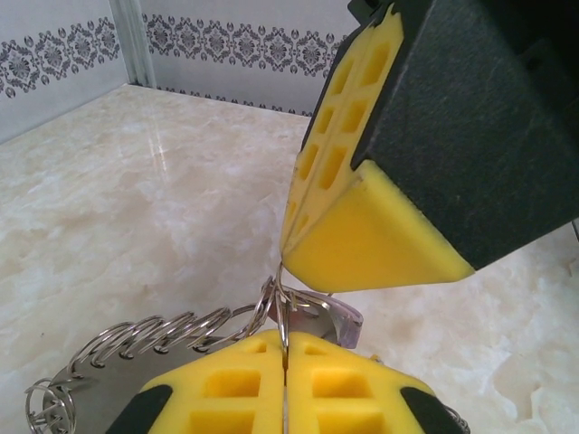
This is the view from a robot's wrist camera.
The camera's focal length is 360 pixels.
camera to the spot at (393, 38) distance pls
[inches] 2.7in
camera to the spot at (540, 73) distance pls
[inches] 2.7in
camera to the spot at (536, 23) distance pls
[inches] 2.7in
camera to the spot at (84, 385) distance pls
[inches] 4.6in
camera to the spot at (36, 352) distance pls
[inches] 10.0in
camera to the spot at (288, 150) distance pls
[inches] 19.1in
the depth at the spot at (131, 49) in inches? 26.9in
